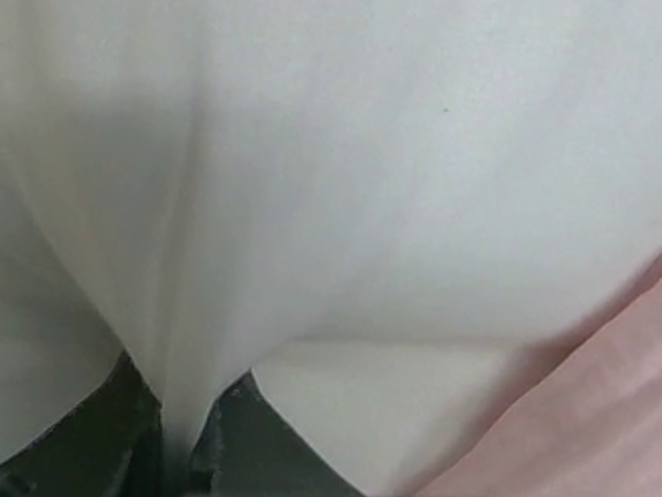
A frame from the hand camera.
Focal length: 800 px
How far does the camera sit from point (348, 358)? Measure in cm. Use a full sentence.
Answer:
Relative to the camera, point (348, 358) sits at a depth of 16 centimetres.
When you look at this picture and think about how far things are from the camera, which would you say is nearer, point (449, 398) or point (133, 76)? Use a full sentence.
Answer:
Point (449, 398) and point (133, 76) differ in depth, and the closer of them is point (133, 76).
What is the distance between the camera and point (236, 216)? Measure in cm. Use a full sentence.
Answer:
The distance between the lens and point (236, 216) is 14 centimetres.
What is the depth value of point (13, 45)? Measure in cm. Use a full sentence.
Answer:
The depth of point (13, 45) is 14 centimetres.
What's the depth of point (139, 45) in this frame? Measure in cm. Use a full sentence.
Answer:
From the lens, point (139, 45) is about 14 centimetres away.
